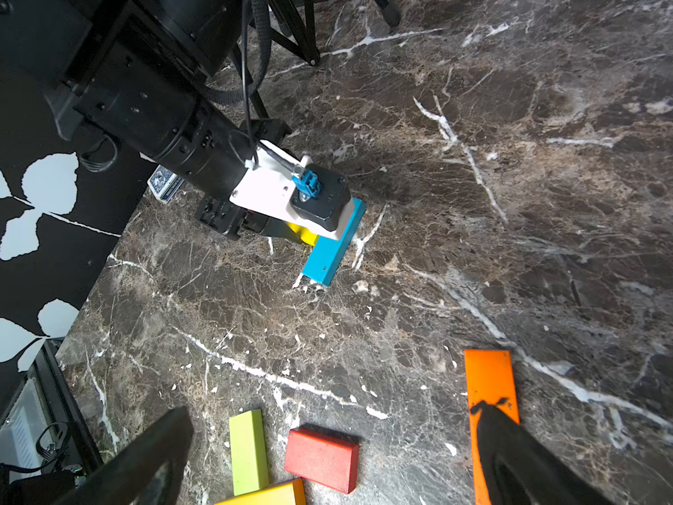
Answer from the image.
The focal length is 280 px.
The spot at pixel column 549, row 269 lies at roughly 8.4 in from the camera.
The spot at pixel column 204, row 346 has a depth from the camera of 13.3 in.
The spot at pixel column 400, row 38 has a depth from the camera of 14.2 in.
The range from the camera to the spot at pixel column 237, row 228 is 9.1 in.
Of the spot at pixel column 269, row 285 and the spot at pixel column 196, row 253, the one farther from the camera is the spot at pixel column 196, row 253.
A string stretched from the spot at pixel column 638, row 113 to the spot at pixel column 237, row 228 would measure 12.6 in.
